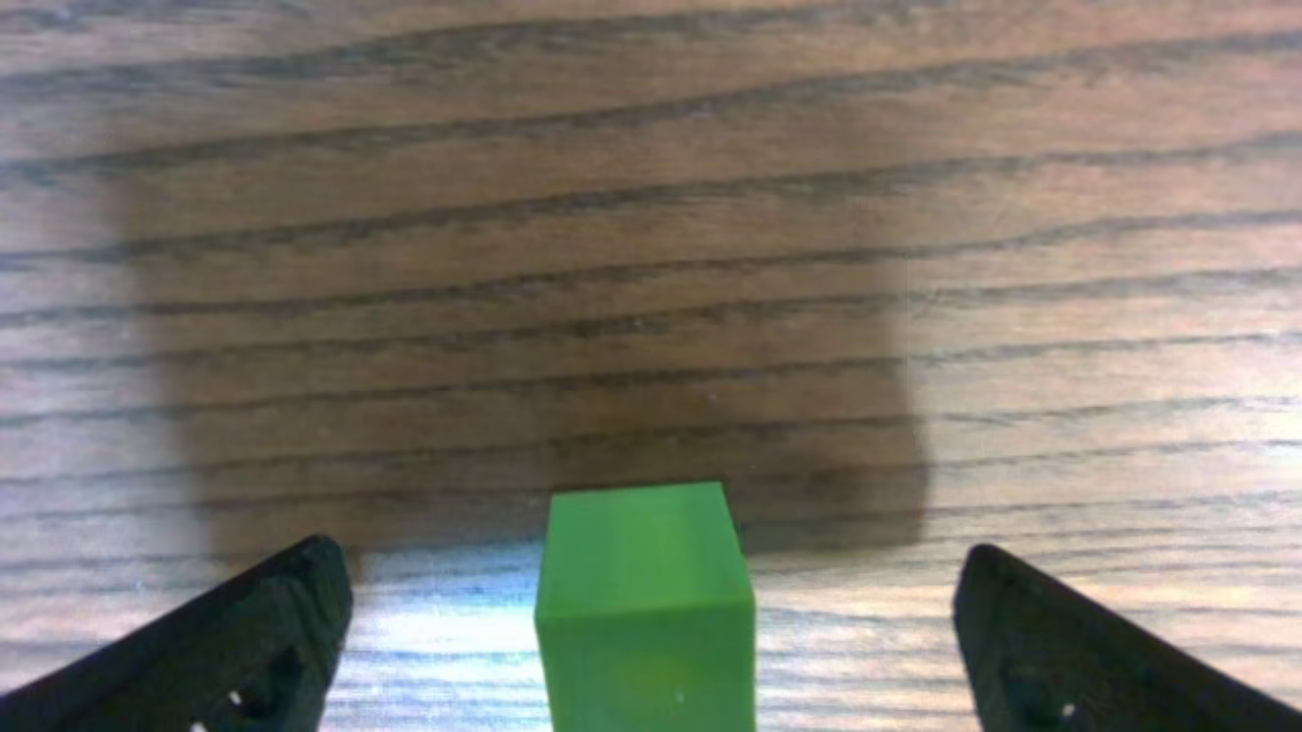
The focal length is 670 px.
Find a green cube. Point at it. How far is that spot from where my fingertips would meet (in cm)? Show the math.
Where the fingertips would meet: at (650, 577), depth ~ 9.9 cm
Green cube: at (643, 619), depth ~ 7.7 cm
Ahead = object depth - fingertip depth = 7.7 - 9.9 = -2.2 cm
Right of the fingertips ~ -0.1 cm
Down from the fingertips ~ -0.2 cm
Total distance = sqrt(ahead**2 + right**2 + down**2) = sqrt((-2.2)**2 + (-0.1)**2 + (-0.2)**2) = 2.2 cm
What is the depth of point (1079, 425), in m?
0.10
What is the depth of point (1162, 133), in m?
0.09
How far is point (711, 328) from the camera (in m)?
0.10
